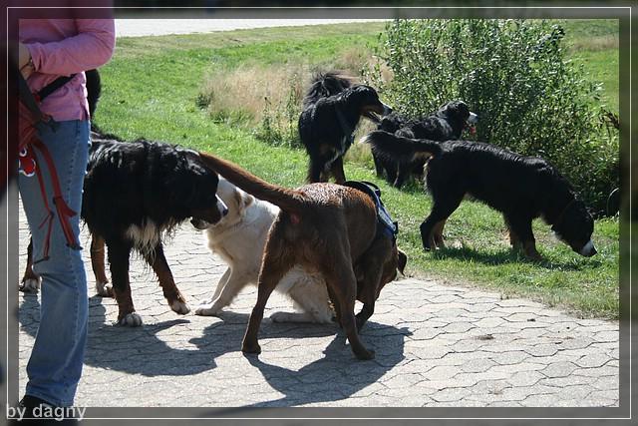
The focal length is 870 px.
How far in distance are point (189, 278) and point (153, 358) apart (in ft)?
6.54

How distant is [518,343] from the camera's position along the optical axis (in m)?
5.61

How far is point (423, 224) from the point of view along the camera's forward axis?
9.23 meters

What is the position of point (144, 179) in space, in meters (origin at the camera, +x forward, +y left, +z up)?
(5.67, 1.14, 0.22)

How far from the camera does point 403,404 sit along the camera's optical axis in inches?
179

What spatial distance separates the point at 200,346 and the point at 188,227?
3505mm

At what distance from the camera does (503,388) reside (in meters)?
4.80

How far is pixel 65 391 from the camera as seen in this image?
3.93 metres

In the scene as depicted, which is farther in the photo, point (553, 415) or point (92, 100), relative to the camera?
point (92, 100)

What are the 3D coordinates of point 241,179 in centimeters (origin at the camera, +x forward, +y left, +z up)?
(480, 43, 19)

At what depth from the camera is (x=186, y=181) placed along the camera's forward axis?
573 centimetres

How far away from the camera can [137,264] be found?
7531 millimetres

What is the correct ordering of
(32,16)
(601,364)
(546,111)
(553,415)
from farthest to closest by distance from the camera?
(546,111)
(601,364)
(553,415)
(32,16)

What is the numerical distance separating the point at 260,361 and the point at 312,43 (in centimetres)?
1924

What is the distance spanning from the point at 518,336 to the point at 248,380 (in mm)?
1944

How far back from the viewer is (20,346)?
17.4ft

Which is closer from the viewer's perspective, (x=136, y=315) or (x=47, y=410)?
(x=47, y=410)

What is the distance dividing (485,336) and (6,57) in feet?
11.6

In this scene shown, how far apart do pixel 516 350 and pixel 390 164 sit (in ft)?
22.8

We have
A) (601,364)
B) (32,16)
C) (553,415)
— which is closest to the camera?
(32,16)

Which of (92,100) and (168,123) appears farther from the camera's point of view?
(168,123)

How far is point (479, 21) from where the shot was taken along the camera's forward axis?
1305 centimetres

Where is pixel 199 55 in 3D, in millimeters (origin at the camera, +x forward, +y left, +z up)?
(21656, 2962, 3917)
